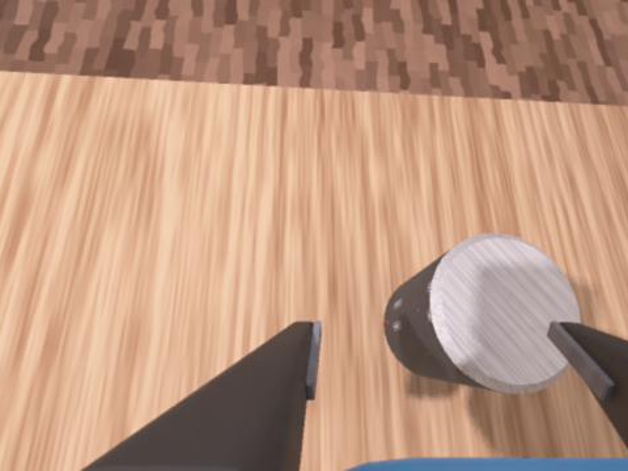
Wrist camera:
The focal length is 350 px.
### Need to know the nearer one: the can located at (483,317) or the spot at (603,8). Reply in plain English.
Looking at the can located at (483,317) and the spot at (603,8), the camera sits closer to the can located at (483,317).

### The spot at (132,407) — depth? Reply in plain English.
Along the camera's viewing axis, the spot at (132,407) is 236 millimeters out.

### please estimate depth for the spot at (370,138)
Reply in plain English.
The depth at the spot at (370,138) is 307 millimeters.

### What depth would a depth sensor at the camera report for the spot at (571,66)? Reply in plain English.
From where the picture was taken, the spot at (571,66) is about 1285 millimeters away.

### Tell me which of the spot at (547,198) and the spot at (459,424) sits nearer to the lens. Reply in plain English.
Weighing the spot at (547,198) against the spot at (459,424) for camera distance, the nearer is the spot at (459,424).

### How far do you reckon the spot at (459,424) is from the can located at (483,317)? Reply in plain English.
Measured point to point, the spot at (459,424) and the can located at (483,317) are 130 millimeters apart.

